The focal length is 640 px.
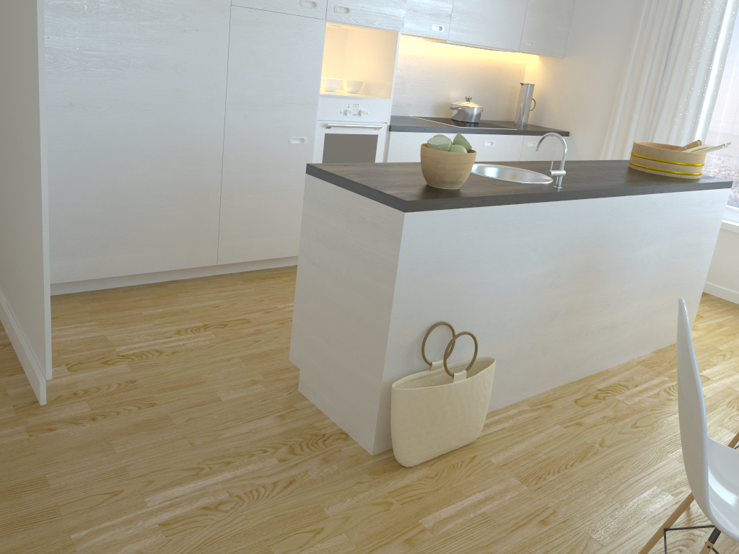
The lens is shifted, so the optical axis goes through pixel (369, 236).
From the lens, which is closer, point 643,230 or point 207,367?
point 207,367

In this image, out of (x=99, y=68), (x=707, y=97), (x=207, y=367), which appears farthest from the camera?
(x=707, y=97)

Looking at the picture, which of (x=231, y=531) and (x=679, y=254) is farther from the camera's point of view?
(x=679, y=254)

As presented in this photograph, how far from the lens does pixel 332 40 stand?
14.7ft

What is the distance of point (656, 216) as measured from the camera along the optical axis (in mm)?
3100

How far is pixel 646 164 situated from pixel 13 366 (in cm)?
321

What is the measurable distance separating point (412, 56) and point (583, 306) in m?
2.74

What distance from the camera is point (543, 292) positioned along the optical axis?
2687mm

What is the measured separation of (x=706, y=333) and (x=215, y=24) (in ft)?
11.1

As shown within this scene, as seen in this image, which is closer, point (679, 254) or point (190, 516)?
point (190, 516)

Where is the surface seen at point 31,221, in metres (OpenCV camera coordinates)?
(-1.24, -0.06, 2.34)

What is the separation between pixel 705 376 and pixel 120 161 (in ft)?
10.5

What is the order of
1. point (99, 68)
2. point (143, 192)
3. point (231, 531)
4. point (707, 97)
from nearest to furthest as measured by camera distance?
point (231, 531)
point (99, 68)
point (143, 192)
point (707, 97)

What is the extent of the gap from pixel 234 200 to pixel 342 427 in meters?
1.71

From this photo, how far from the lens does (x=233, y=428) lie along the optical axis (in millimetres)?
2372

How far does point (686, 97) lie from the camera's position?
4598mm

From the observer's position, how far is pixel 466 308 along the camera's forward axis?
240 cm

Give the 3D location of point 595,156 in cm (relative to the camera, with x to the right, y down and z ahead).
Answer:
(188, -67, 531)

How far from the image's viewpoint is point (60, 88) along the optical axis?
2.98 metres

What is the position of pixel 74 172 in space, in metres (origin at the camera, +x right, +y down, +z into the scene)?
(-1.44, -0.31, 3.12)

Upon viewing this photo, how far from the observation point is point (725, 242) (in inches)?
179

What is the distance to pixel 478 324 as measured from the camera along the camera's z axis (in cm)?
248

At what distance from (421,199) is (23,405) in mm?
1649
